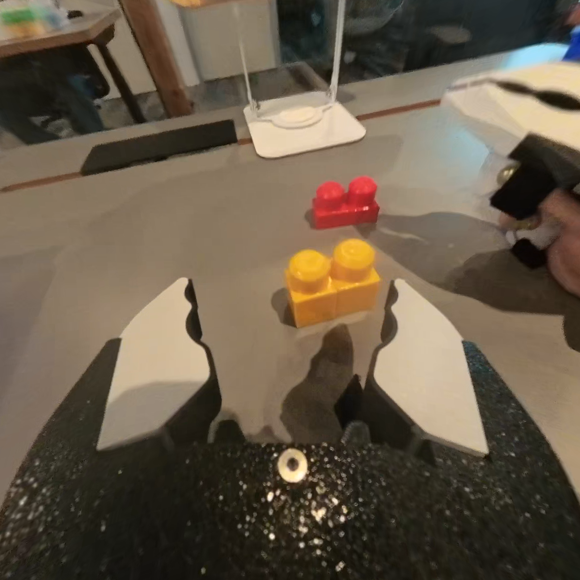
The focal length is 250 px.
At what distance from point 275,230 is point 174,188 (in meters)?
0.176

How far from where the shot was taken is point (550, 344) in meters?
0.173

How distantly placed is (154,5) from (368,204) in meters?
2.486

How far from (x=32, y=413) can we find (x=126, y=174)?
33.3cm

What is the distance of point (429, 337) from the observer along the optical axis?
0.086 meters

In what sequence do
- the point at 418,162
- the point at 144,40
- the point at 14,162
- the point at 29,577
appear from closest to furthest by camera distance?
the point at 29,577
the point at 418,162
the point at 14,162
the point at 144,40

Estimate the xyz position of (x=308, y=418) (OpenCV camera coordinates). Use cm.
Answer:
(1.2, 8.3, 16.0)

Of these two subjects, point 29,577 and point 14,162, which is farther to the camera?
point 14,162

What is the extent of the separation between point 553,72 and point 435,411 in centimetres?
20.3

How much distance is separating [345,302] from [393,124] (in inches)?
13.94

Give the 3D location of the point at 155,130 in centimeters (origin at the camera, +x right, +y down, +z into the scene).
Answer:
(-24.9, -29.4, 46.5)

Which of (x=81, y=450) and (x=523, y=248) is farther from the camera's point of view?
(x=523, y=248)

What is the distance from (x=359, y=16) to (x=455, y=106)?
11.223 ft

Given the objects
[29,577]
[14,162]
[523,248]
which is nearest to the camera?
[29,577]

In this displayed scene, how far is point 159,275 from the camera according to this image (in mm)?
246

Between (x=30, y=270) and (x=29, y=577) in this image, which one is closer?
(x=29, y=577)

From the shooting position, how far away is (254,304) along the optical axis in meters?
0.216

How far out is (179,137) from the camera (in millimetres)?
438

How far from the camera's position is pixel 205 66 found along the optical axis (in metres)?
2.922

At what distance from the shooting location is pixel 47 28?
1.133m

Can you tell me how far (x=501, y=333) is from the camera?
18.0 cm

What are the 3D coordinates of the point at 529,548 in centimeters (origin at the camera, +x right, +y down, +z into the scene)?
(4.1, 4.5, 4.2)

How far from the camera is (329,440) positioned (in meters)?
0.151
